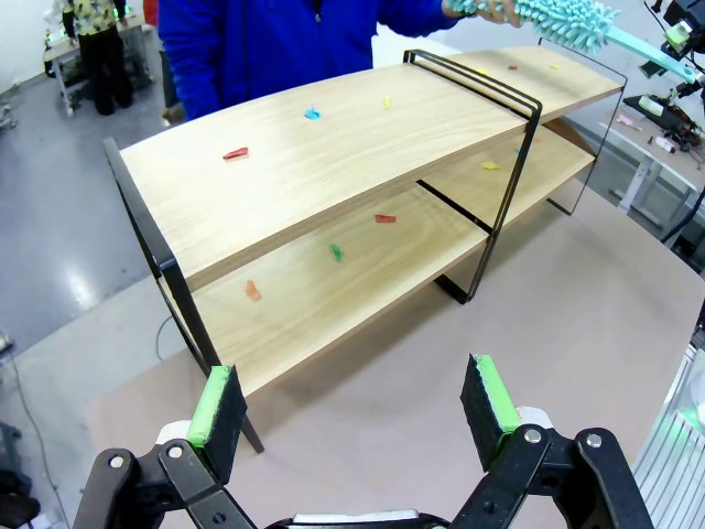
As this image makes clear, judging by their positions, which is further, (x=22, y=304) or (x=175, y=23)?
(x=22, y=304)

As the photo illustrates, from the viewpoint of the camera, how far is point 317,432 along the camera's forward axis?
499 millimetres

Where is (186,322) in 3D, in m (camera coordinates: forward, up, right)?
(0.250, -0.035, -0.111)

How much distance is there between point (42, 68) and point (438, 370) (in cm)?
570.1

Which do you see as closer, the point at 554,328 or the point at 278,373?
the point at 278,373

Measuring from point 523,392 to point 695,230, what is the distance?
2.22 meters

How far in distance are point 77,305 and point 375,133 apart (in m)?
1.88

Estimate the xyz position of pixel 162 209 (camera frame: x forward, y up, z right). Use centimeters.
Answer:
(27.1, 4.5, -14.0)

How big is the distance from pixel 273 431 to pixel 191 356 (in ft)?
0.58

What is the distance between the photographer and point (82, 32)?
2.31 meters

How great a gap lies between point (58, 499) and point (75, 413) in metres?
0.37

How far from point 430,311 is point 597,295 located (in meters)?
0.35

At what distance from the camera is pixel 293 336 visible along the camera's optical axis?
0.42m

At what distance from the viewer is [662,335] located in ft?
2.02

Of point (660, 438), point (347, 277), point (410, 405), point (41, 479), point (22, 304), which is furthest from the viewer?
point (22, 304)

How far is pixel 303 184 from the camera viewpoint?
294 mm

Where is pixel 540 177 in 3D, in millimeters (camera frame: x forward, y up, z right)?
(640, 163, 332)

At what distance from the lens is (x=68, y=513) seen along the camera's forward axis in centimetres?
98.7

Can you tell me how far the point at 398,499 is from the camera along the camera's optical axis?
1.454 feet

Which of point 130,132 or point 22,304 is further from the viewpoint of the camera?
point 130,132

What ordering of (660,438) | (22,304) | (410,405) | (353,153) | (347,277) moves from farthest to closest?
1. (22,304)
2. (660,438)
3. (410,405)
4. (347,277)
5. (353,153)

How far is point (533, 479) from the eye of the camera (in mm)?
80

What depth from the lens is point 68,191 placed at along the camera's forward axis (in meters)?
2.21
